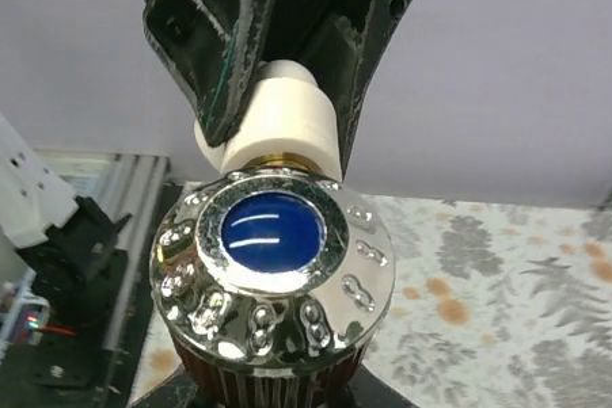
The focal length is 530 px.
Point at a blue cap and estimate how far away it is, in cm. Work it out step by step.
Location: (272, 267)
Opposite edges: (221, 232), (323, 232)
Size in the image = 323 - 221 = 102 px
Physical size ~ 1.5 cm
Distance from the camera = focal length * physical size / size in the image = 530 * 1.5 / 102 = 7.8 cm
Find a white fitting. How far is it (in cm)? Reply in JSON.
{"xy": [270, 118], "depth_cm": 15.6}
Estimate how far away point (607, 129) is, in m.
0.767
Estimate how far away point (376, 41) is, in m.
0.196
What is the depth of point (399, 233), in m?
0.737
